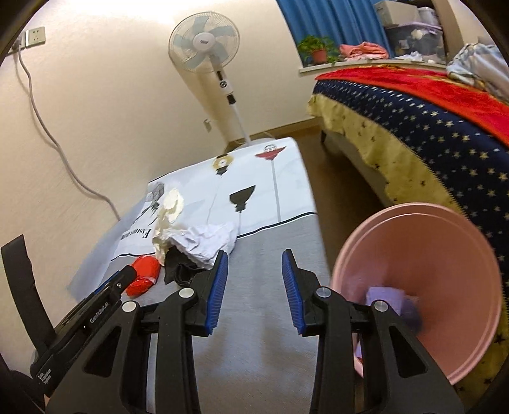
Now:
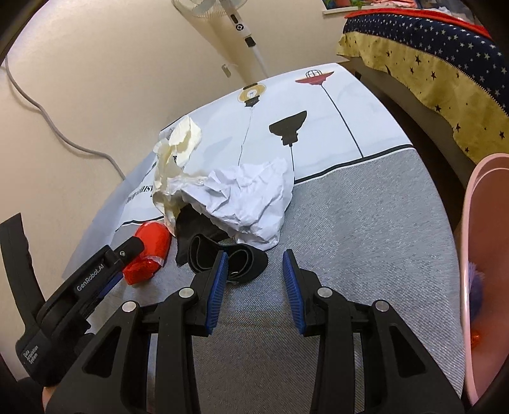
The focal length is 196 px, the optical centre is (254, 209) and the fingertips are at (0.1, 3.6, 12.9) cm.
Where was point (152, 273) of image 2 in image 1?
[147, 288]
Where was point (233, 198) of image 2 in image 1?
[200, 244]
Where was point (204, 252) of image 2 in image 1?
[184, 274]
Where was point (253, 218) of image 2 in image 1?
[211, 255]
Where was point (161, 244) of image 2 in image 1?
[154, 270]
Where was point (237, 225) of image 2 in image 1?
[202, 259]
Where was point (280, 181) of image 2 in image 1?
[228, 236]
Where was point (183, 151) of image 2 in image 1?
[173, 213]
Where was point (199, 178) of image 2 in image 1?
[182, 230]
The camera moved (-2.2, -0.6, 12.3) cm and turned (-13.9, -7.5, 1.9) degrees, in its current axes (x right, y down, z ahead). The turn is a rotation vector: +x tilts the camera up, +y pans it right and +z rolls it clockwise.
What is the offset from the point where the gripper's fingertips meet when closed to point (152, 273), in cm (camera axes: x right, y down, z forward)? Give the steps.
Same point in image 1: (147, 288)
Lens distortion: too large to triangulate
Estimated depth: about 18.4 cm
Right of the camera: about -11.1 cm
Down from the camera: about 6.9 cm
Offset = (right, down, depth) - fingertips = (-11.1, 6.9, 18.4) - (0.1, 3.6, 12.9) = (-11.2, 3.3, 5.5) cm
Between the fingers? no
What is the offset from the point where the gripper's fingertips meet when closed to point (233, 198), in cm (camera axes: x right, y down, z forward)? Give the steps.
Same point in image 1: (200, 244)
Lens distortion: small
Corrected for the turn = (200, 244) rotated by (13.9, 7.5, -1.9) degrees = (228, 197)
Parallax in x = 228 - 233 = -5 px, too small to triangulate
Estimated depth: about 15.1 cm
Right of the camera = (x - centre x) * depth / focal length = (233 - 254) * 15.1 / 196 = -1.6 cm
Down from the camera = (y - centre y) * depth / focal length = (198 - 209) * 15.1 / 196 = -0.8 cm
Offset = (right, down, depth) - fingertips = (-1.6, -0.8, 15.1) - (0.1, 3.6, 12.9) = (-1.7, -4.4, 2.2) cm
Between the fingers? no
